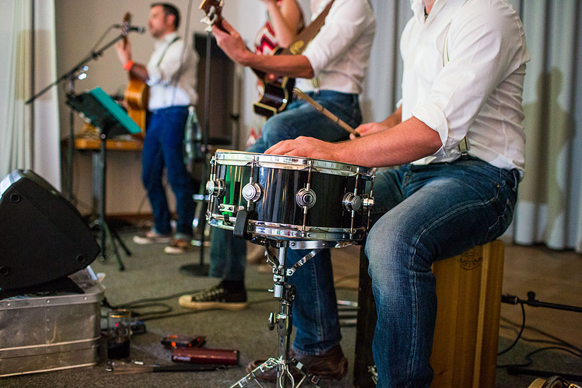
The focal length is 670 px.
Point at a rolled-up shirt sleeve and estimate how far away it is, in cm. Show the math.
Location: (469, 73)
Edge pixels: (434, 154), (508, 12)
Size in the image = √((508 − 434)² + (154 − 12)²) = 160 px
Physical size ≈ 39.1 cm
Distance = focal length × physical size ÷ size in the image = 670 × 39.1 ÷ 160 = 163.7 cm
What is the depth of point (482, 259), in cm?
176.2
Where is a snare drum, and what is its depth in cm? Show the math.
Location: (290, 196)
Edge pixels: (206, 186), (372, 205)
Size in the image = √((372 − 206)² + (205 − 186)²) = 167 px
Physical size ≈ 39.4 cm
Distance = focal length × physical size ÷ size in the image = 670 × 39.4 ÷ 167 = 158.1 cm
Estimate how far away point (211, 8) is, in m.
2.288
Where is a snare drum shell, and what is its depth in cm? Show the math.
Location: (286, 193)
Edge pixels: (215, 178), (365, 213)
Size in the image = √((365 − 215)² + (213 − 178)²) = 154 px
Physical size ≈ 36.3 cm
Distance = focal length × physical size ÷ size in the image = 670 × 36.3 ÷ 154 = 157.9 cm
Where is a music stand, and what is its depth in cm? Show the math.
Location: (108, 129)
Edge pixels: (99, 87), (119, 269)
Size in the image = √((119 − 99)² + (269 − 87)²) = 183 px
Physical size ≈ 93.1 cm
Distance = focal length × physical size ÷ size in the image = 670 × 93.1 ÷ 183 = 340.9 cm
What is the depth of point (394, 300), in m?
1.545
